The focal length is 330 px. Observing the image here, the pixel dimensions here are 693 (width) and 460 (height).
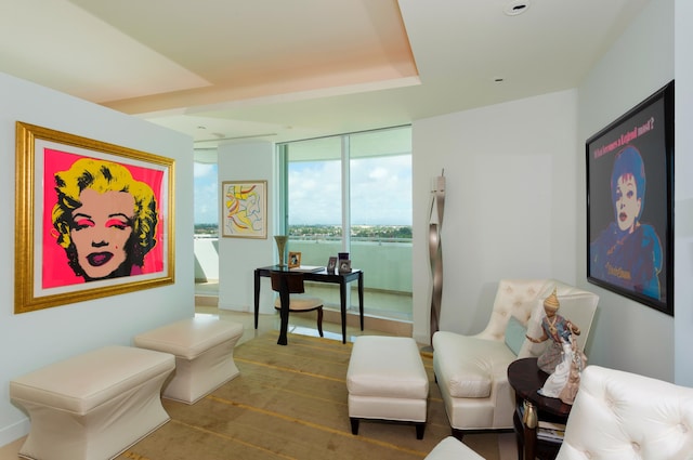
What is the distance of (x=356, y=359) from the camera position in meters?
2.25

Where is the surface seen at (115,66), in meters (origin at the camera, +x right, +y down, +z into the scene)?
(-2.26, -1.60, 3.24)

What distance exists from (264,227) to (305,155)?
48.9 inches

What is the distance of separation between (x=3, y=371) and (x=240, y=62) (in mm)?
2862

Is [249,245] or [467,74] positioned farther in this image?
[249,245]

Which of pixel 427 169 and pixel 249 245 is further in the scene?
pixel 249 245

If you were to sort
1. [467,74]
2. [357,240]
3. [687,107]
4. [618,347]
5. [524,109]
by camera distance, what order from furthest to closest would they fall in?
1. [357,240]
2. [524,109]
3. [467,74]
4. [618,347]
5. [687,107]

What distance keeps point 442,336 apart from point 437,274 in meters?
0.89

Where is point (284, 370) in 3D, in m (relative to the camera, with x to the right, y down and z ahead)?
(-0.56, 1.26, 2.97)

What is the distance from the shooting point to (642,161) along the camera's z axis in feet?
5.89

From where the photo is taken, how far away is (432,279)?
351 centimetres

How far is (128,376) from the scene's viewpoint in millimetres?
1872

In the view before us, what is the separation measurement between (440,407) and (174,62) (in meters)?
3.75

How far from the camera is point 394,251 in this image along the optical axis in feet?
14.2

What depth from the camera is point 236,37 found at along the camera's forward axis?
2.67 m

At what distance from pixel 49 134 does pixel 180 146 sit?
1.10 meters

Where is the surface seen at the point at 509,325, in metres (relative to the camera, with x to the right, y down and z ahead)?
(1.23, 0.72, 2.49)

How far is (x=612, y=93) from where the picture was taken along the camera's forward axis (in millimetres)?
2197

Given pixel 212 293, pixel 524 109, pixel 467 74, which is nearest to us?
pixel 467 74

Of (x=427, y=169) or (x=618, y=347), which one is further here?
(x=427, y=169)

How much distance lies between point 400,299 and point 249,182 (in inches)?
110

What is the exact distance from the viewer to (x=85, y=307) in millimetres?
2393

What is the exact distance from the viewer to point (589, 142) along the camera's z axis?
2.54 meters
